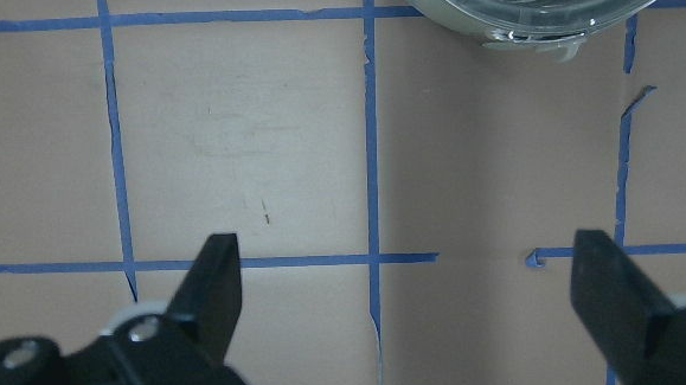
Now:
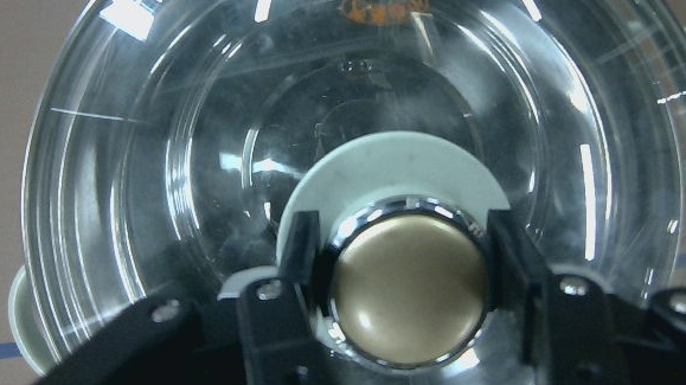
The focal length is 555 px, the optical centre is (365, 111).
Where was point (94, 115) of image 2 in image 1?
out of view
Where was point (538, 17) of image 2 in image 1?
out of view
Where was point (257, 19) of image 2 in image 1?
out of view
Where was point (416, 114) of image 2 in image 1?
out of view
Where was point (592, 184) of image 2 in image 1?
out of view
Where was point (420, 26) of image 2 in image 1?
out of view
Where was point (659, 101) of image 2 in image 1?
out of view
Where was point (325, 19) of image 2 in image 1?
out of view
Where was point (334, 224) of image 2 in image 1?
out of view
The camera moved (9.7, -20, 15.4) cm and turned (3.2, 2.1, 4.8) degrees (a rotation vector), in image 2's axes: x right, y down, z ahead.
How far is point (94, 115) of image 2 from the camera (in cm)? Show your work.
In image 1: out of view, so can't triangulate
Estimated depth ≈ 17.4 cm
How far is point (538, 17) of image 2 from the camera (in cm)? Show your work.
In image 1: out of view, so can't triangulate
Estimated depth ≈ 17.8 cm
